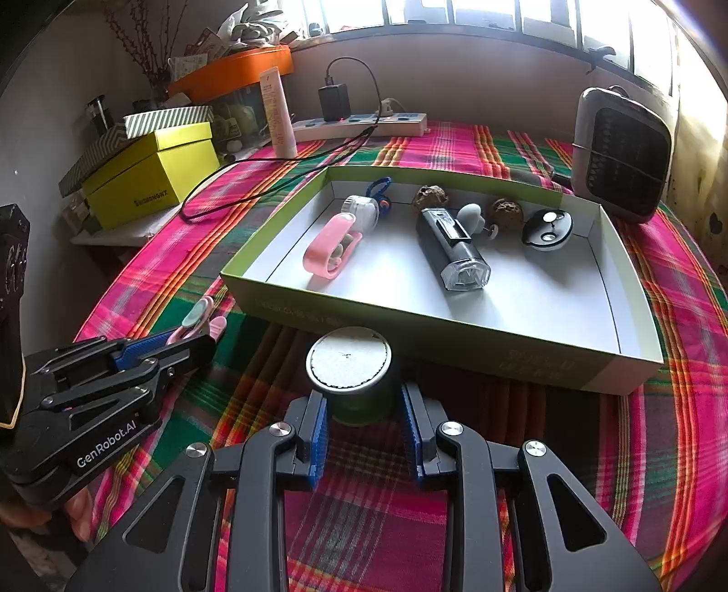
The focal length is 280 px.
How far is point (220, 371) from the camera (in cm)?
14.8
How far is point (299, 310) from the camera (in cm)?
13.8
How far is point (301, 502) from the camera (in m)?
0.098
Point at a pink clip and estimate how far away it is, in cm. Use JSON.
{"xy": [319, 253], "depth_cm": 16.6}
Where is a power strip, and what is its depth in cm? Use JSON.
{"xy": [400, 124], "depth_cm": 35.9}
